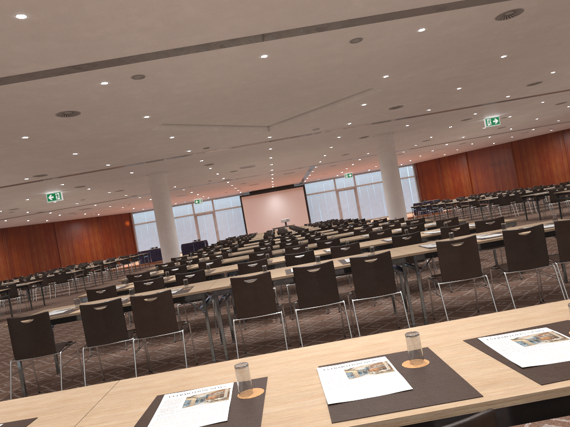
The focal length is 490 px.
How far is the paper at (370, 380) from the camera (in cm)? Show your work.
Opposite edges: (322, 386), (399, 372)
Actual size ≈ 29.0 cm
Apparent size = √((399 - 322)² + (386 - 372)²) = 78 px
Depth = focal length · actual size / apparent size = 490 · 29.0 / 78 = 182.2 cm
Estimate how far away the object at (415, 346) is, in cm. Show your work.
Opposite edges: (411, 331), (417, 364)
Actual size ≈ 12.9 cm
Apparent size = √((417 - 411)² + (364 - 331)²) = 34 px
Depth = focal length · actual size / apparent size = 490 · 12.9 / 34 = 185.9 cm
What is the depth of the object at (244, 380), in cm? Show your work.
Opposite edges: (241, 362), (246, 398)
Actual size ≈ 13.7 cm
Apparent size = √((246 - 241)² + (398 - 362)²) = 36 px
Depth = focal length · actual size / apparent size = 490 · 13.7 / 36 = 186.5 cm
